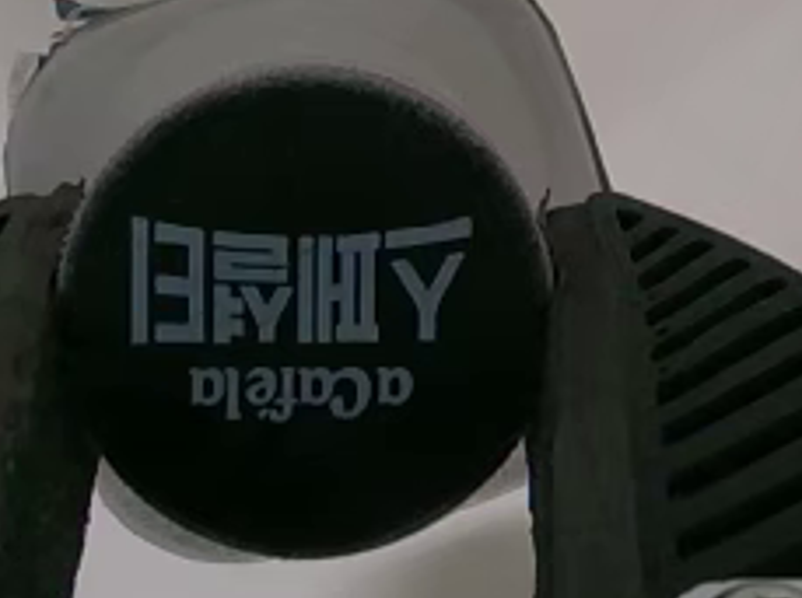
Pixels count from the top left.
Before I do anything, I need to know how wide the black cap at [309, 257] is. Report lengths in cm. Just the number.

3.7

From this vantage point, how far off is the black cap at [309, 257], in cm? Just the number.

10.4

